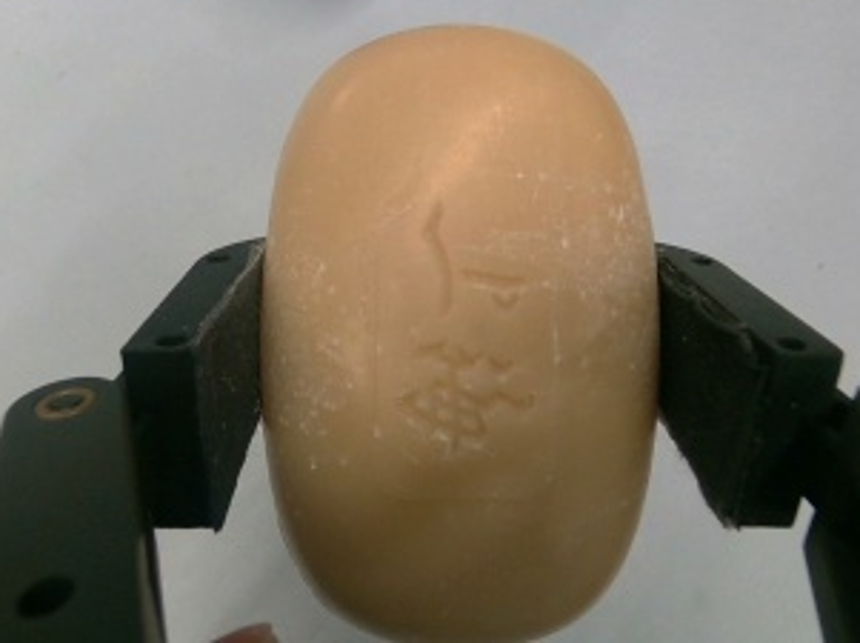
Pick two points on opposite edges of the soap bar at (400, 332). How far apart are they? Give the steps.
True size ≈ 5.6 cm
Opposite edges: (264, 332), (655, 332)
Size in pixels = 655 - 264 = 391 px
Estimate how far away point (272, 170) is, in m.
0.19
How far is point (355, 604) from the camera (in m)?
0.08
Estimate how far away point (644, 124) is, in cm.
20.2
